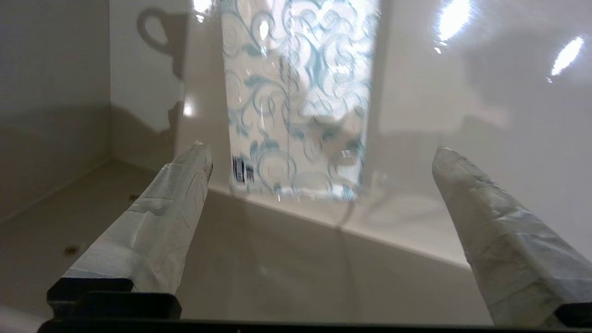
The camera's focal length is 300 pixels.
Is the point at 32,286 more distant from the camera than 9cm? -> yes
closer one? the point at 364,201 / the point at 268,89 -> point at 268,89
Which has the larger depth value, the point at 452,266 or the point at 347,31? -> point at 452,266
